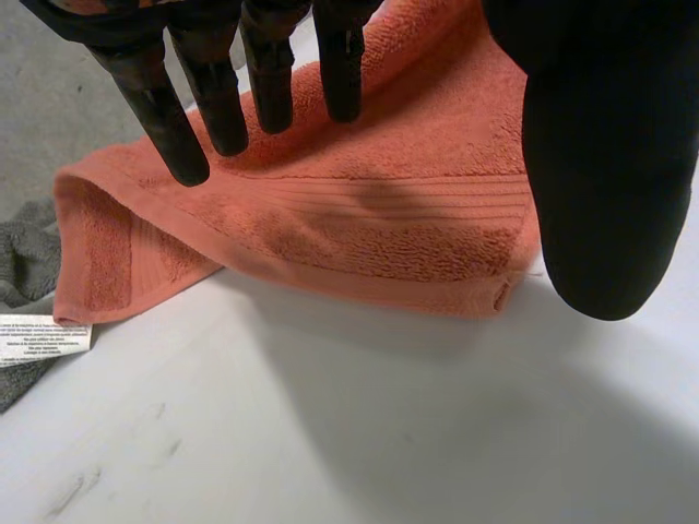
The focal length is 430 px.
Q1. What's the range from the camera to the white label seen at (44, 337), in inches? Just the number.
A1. 9.2

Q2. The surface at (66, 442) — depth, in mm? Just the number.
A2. 194

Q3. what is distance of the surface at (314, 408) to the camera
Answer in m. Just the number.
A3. 0.141

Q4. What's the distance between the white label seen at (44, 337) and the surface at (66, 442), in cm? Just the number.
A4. 6.8

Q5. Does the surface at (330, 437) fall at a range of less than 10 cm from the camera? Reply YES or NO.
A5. NO

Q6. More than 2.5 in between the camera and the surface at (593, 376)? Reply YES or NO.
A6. YES

